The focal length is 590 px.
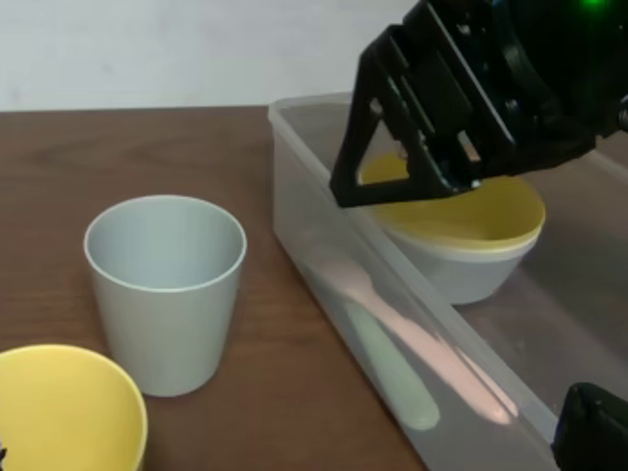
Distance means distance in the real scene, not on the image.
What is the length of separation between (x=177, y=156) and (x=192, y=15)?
0.468 ft

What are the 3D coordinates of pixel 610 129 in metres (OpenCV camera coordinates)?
(0.111, -0.040, 0.227)

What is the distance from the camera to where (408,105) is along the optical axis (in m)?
0.22

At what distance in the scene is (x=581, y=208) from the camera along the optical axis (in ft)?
1.30

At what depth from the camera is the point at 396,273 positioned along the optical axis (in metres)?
0.27

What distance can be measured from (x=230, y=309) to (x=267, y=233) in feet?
0.50

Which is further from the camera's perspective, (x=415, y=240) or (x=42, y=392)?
(x=415, y=240)

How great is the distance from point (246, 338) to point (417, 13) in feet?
0.69

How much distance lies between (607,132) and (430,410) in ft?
0.46

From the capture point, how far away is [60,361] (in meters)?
0.22

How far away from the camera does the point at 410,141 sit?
8.66 inches

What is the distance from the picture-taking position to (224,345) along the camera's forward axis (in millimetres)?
342

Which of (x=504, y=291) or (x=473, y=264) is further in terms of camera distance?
(x=504, y=291)

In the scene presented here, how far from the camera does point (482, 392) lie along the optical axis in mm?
232

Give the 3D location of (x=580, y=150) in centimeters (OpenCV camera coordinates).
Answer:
(10.4, -3.4, 23.8)

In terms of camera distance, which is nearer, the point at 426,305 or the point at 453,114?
the point at 453,114

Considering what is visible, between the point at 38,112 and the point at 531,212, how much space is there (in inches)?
17.77

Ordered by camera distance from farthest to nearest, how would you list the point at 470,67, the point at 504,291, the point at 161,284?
the point at 504,291
the point at 161,284
the point at 470,67

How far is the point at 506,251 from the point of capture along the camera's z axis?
35.7 cm

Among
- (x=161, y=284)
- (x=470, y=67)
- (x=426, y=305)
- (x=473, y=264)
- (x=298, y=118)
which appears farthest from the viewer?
(x=298, y=118)

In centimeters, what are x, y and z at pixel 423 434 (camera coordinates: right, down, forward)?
(5.1, 9.4, 28.6)

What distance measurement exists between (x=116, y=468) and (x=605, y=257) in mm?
315

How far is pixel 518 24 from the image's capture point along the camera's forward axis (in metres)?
0.20
